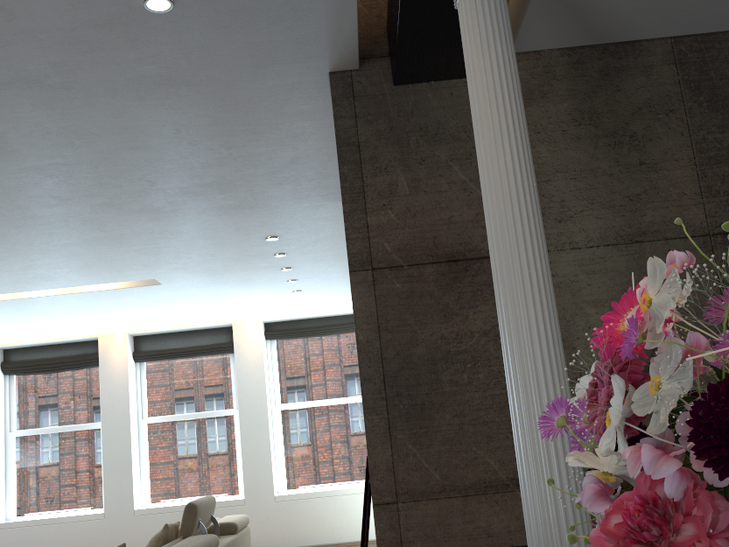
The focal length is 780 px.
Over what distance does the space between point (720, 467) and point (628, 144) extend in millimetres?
3365

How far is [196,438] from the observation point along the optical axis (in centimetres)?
1053

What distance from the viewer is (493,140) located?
2271 mm

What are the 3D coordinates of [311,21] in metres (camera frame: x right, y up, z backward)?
(-0.22, 1.04, -3.20)

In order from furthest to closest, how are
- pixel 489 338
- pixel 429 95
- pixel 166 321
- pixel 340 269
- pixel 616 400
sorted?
pixel 166 321 → pixel 340 269 → pixel 429 95 → pixel 489 338 → pixel 616 400

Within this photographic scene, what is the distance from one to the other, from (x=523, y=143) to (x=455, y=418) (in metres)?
1.45

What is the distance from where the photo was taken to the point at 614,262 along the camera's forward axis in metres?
3.46

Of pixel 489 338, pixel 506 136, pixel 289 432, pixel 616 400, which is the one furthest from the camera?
pixel 289 432

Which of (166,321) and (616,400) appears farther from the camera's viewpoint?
(166,321)

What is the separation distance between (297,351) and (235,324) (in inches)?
37.7

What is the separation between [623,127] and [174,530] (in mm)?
4437

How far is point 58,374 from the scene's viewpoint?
10762 millimetres

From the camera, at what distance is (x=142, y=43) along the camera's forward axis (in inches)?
127

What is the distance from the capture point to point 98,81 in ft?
11.5

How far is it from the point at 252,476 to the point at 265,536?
768 mm

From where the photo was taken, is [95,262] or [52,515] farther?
[52,515]

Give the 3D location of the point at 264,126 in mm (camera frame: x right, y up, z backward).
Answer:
(-540, 795, -4192)

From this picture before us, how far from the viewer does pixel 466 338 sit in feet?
11.1

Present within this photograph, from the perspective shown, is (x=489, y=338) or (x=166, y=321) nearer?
(x=489, y=338)

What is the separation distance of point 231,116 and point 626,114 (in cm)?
194

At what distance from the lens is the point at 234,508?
1002 centimetres

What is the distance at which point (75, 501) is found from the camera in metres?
10.4

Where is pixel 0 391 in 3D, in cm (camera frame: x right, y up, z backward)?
(-501, -163, -1055)
